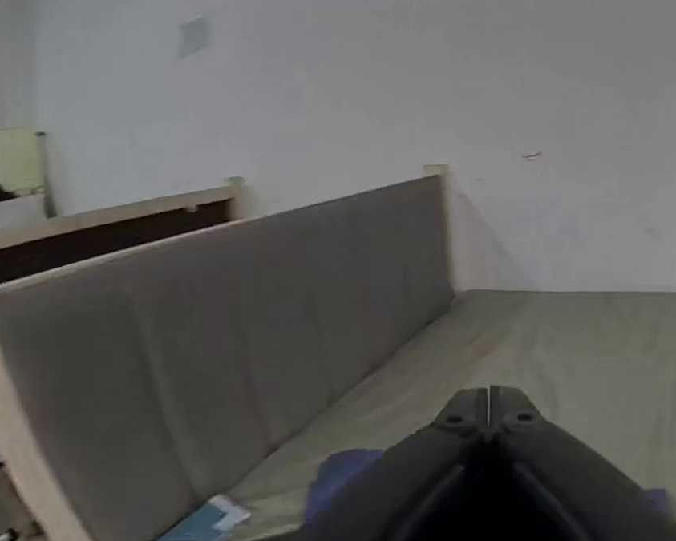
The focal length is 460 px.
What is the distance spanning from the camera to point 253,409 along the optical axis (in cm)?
67.2

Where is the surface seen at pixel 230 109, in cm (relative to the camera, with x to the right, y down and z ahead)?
(-44.2, -59.7, 169.7)

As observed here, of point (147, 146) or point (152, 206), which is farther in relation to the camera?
point (147, 146)

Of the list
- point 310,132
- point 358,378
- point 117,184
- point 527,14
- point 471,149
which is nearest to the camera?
point 358,378

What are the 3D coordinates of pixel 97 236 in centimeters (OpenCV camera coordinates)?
(-76.3, -7.7, 134.3)

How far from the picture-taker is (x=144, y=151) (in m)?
2.111

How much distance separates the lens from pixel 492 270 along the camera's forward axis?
126.6cm

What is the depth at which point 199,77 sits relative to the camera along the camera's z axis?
69.42 inches

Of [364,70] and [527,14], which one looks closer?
[527,14]

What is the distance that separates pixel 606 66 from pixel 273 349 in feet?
3.321

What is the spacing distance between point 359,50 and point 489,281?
820 mm

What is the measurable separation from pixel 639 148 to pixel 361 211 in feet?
2.374

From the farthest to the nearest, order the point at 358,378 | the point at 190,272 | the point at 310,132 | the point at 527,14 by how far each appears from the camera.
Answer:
1. the point at 310,132
2. the point at 527,14
3. the point at 358,378
4. the point at 190,272

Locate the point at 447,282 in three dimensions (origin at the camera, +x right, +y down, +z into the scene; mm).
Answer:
(300, 35, 1238)

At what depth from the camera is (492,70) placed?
1099 millimetres

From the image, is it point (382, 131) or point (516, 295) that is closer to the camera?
point (516, 295)

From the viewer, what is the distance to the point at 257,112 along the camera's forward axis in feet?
5.308

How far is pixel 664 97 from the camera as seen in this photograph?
0.856 meters

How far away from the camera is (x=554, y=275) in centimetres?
116.2

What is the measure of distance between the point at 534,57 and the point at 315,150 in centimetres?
77.4

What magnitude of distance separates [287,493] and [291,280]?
321mm

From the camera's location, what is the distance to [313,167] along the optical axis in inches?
60.36

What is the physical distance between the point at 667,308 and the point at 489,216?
0.553 m
